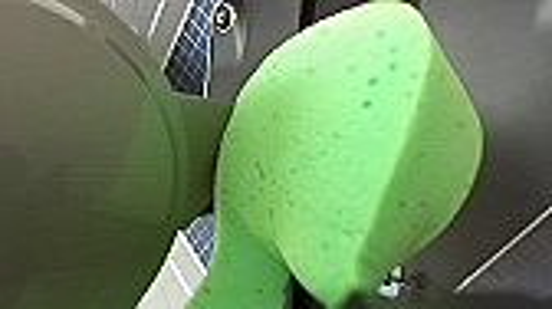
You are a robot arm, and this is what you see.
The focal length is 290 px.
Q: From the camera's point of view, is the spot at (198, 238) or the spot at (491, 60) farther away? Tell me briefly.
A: The spot at (198, 238), it's more distant.
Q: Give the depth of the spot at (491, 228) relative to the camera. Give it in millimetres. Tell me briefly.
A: 360 mm.
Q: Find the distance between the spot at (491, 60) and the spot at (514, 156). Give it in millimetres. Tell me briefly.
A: Close to 119 mm.
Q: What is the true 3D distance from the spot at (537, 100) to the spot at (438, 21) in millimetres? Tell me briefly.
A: Around 151 mm, point to point.
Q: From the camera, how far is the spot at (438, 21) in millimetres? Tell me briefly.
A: Somewhere near 378 mm.
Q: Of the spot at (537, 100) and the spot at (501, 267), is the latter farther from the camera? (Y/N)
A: Y
